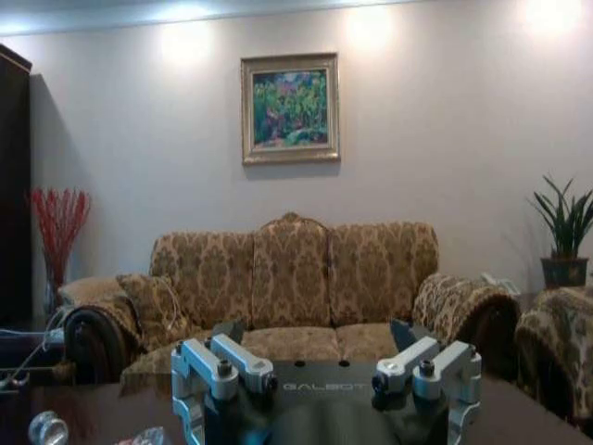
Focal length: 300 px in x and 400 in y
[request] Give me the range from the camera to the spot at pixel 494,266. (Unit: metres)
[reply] 2.30 m
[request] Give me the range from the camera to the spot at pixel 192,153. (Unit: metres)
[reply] 2.44 m
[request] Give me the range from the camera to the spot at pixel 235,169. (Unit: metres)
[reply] 2.42 m
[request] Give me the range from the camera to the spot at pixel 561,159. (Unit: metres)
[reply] 2.29 m
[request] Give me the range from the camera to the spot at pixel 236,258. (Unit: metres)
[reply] 2.11 m
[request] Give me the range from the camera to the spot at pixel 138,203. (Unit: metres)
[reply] 2.44 m
